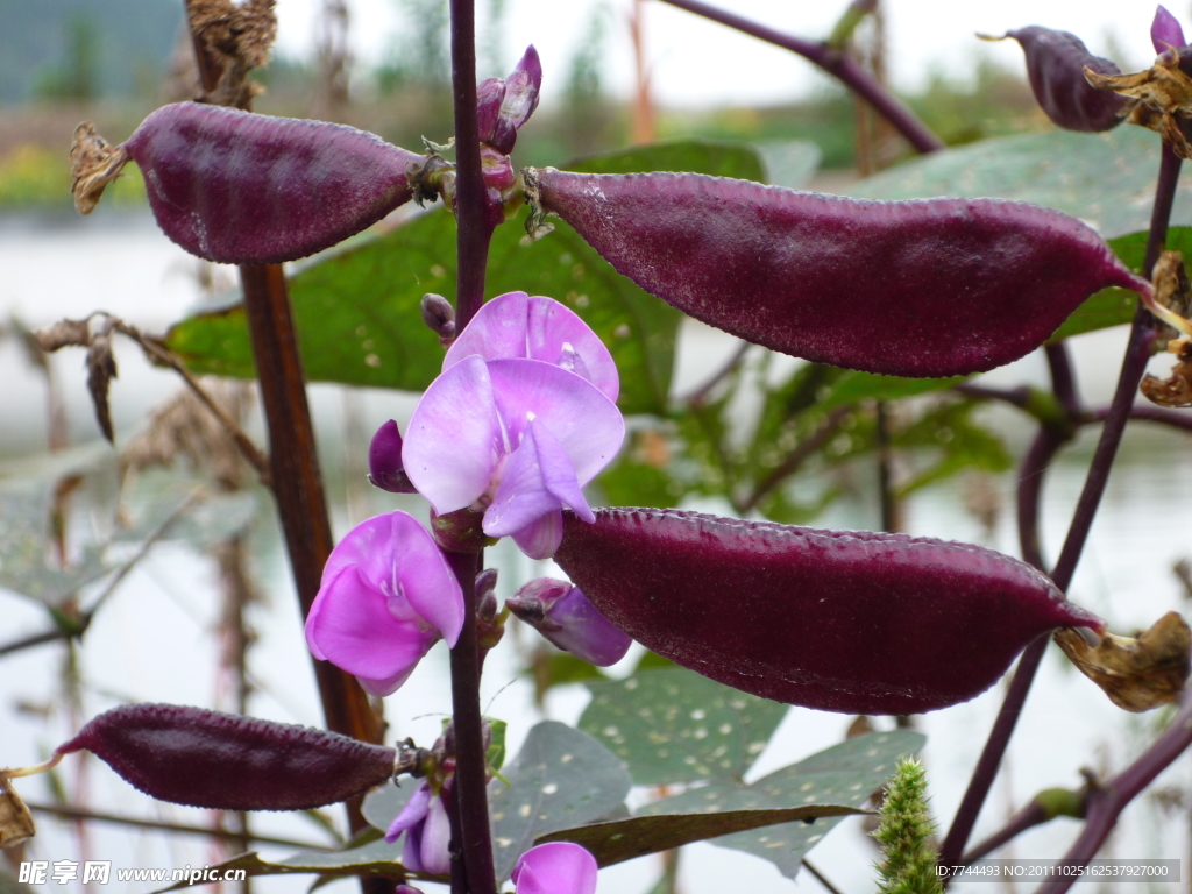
The range from the camera to the flower cluster at <516, 420> is 184 millimeters.
A straight line from the purple bean pod at <842, 268> to the flower cluster at <516, 420> would be 44 millimeters long.
The camera sees the pink flower petal at <454, 438> at a depth of 181 millimeters.
The purple bean pod at <842, 268> appears at a camera distance of 187 millimeters.
The range from the camera to point <228, 91> is 258 millimeters.
